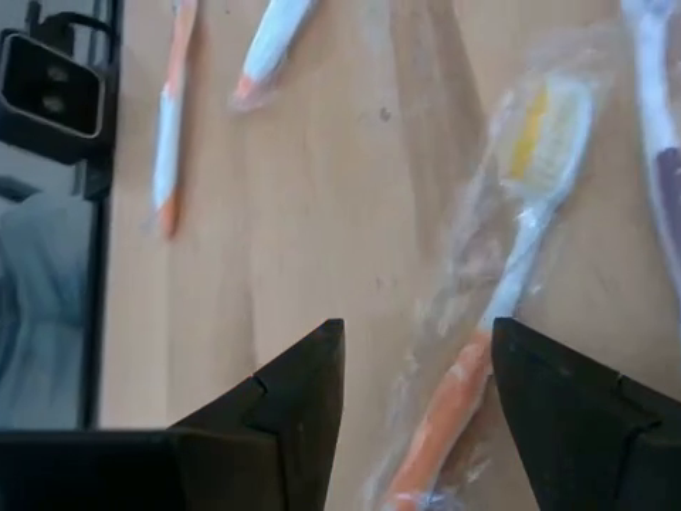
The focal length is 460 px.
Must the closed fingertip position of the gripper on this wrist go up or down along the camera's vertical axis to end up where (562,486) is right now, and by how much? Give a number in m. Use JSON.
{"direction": "down", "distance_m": 0.019}

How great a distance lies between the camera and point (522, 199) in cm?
11.9

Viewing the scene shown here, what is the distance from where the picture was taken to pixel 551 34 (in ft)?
0.41

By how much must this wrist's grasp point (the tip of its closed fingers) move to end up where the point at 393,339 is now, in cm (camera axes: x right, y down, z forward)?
(-0.3, 0.5, 2.3)

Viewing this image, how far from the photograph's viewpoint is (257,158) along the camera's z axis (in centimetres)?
18.2

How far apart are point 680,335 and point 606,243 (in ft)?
0.08

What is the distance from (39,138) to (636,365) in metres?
0.26

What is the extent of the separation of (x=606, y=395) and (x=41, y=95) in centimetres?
25.7

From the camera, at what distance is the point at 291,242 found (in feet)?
0.53

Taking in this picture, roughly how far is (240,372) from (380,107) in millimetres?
103

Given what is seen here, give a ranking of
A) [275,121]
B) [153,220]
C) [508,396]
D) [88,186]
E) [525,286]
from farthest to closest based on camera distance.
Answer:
[88,186], [153,220], [275,121], [525,286], [508,396]

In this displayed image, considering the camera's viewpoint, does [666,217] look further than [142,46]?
No

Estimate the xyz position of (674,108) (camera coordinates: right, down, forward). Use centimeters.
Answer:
(8.0, -3.5, 10.3)

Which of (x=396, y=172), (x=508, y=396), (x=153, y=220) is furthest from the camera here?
(x=153, y=220)

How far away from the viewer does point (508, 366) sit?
0.09 metres

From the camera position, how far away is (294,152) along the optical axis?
17.1 centimetres

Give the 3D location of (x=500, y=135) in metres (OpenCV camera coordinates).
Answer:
(0.045, -0.034, 0.127)

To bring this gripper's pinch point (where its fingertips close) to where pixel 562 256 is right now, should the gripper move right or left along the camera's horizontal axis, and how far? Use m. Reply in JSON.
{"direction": "right", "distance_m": 0.037}

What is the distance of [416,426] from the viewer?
0.400 ft

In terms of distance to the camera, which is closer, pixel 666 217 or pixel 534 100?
pixel 666 217

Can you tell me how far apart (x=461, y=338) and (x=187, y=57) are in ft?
0.62

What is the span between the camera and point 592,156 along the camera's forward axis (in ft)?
0.37

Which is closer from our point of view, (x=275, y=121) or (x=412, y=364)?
(x=412, y=364)

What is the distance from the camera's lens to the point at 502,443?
0.11 meters

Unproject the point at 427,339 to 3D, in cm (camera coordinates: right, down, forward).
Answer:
(2.4, 2.3, 12.6)

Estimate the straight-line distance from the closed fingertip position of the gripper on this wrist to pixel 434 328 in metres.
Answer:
0.02
